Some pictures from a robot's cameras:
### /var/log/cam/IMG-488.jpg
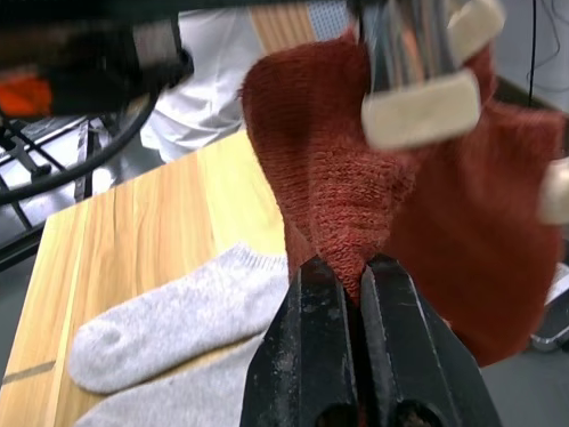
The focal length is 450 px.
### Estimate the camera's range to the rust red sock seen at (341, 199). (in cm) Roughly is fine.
9cm

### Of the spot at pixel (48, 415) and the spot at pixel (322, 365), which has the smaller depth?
the spot at pixel (322, 365)

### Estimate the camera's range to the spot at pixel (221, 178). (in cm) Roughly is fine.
47cm

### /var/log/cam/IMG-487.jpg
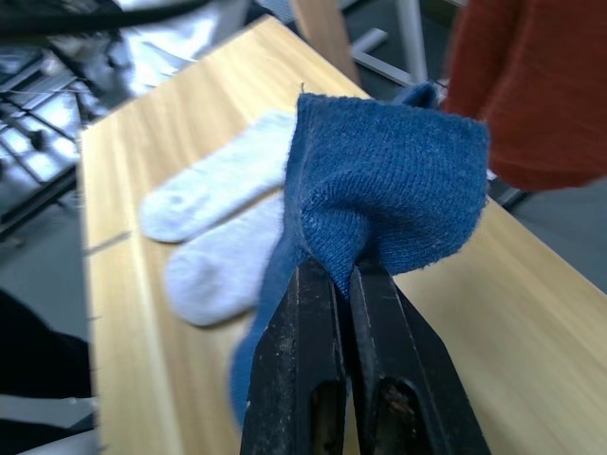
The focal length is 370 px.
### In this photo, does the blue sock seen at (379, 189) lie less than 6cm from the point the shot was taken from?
no

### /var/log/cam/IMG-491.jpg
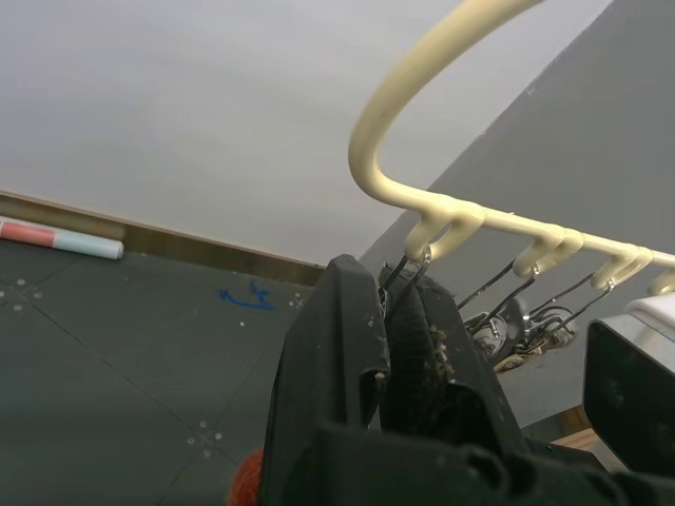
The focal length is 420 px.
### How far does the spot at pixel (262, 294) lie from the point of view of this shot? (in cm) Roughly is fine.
98cm

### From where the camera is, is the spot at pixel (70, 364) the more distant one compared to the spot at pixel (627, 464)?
yes

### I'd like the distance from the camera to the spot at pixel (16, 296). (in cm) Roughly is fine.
72cm

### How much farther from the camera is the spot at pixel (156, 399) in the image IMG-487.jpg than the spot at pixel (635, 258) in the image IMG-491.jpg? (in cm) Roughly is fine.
10cm

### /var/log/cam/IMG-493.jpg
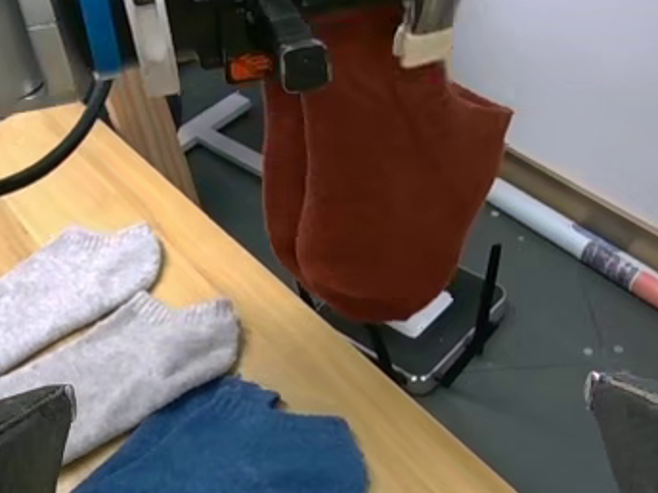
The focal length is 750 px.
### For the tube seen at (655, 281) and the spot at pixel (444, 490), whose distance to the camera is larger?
the tube seen at (655, 281)

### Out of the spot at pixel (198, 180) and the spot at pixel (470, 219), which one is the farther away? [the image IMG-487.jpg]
the spot at pixel (198, 180)

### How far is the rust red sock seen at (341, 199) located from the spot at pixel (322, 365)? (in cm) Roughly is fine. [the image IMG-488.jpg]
4cm

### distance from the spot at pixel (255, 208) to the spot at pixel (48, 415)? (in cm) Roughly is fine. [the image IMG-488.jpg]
23cm

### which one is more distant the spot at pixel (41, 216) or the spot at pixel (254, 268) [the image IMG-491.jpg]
the spot at pixel (254, 268)

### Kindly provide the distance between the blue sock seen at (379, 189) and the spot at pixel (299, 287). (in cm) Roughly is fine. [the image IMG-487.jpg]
3cm

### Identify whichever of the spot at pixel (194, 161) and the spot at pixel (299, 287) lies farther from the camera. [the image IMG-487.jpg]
the spot at pixel (194, 161)

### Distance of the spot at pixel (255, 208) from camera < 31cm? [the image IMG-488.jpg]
no

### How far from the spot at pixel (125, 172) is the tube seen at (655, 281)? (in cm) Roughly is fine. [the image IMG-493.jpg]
98cm

